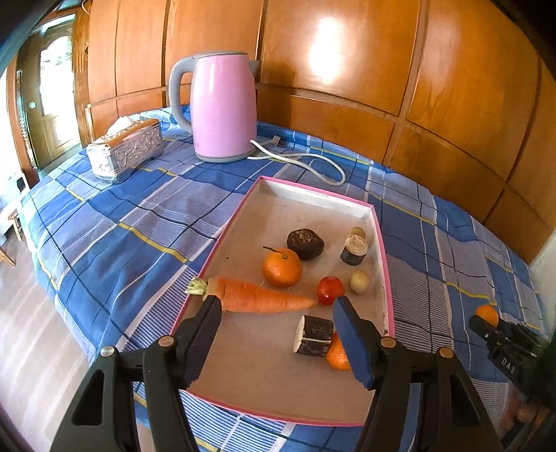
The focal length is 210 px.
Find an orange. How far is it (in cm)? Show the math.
Pixel: (282, 270)
Edges: (262, 266), (302, 269)
Apparent size = sqrt((302 - 262)^2 + (269 - 266)^2) = 40 px
Actual size ≈ 4.0 cm
Depth = focal length * actual size / apparent size = 210 * 4.0 / 40 = 21.0 cm
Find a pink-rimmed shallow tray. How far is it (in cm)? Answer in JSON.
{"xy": [253, 372], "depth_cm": 15.7}
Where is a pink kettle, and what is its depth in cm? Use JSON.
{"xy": [222, 126], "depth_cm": 37.0}
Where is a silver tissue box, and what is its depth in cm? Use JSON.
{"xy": [114, 154], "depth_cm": 31.7}
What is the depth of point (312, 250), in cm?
24.3
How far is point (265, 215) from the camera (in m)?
0.303
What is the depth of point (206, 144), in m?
0.397
